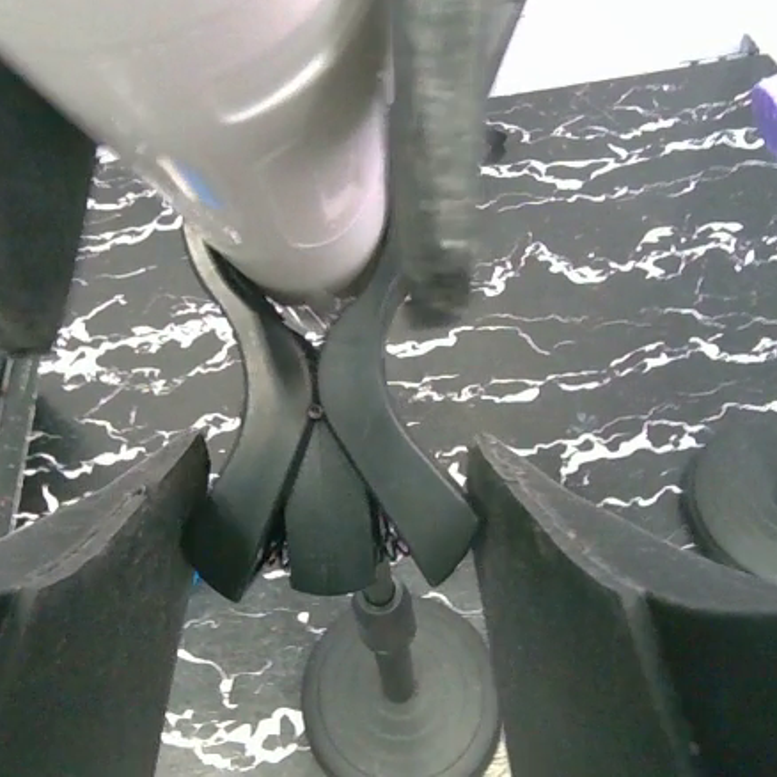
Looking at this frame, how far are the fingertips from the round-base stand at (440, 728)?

11.6 inches

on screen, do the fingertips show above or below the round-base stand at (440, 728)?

above

